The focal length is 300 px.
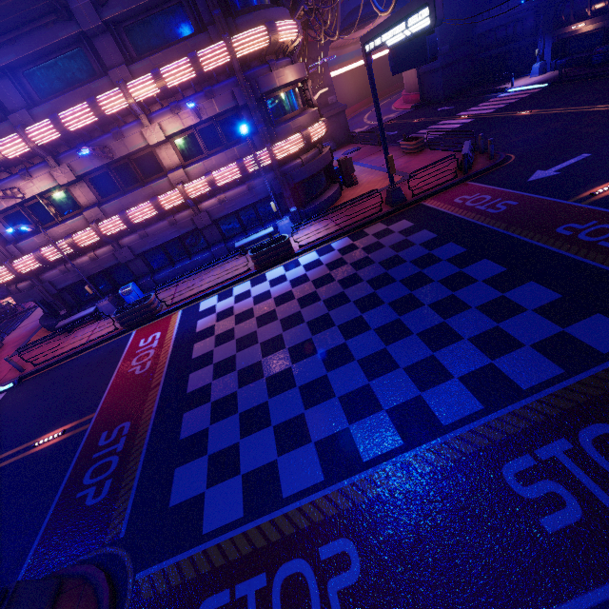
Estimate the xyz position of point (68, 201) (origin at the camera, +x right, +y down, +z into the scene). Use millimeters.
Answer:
(-12947, -5653, 16672)

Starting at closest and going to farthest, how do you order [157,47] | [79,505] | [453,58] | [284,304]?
[79,505]
[284,304]
[157,47]
[453,58]

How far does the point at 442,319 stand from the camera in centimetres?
870

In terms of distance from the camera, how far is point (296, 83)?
56.4ft

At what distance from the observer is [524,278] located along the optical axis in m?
8.84

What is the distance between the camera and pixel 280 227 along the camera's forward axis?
58.2 ft

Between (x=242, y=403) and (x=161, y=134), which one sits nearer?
(x=242, y=403)

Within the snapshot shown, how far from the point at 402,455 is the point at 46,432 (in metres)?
12.7

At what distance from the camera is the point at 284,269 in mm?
15141

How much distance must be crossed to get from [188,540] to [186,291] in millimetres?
12805

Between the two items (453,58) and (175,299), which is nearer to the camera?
(175,299)

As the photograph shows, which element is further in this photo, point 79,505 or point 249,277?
point 249,277

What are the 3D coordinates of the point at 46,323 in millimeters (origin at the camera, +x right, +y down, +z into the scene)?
(-16465, 1183, 19406)

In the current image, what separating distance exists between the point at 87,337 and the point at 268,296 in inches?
439

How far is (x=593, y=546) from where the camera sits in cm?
426

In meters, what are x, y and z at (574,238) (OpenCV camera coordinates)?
(8.37, -2.05, 9.45)

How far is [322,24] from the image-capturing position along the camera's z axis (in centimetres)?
1903

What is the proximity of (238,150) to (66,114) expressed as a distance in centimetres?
772

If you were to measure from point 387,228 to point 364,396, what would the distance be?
9.61m

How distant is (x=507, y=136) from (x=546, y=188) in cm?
937

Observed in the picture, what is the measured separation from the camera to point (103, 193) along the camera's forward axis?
16859 millimetres

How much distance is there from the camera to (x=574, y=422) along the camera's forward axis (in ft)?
18.1

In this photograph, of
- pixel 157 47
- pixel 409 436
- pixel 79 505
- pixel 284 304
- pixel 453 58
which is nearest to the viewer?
pixel 409 436
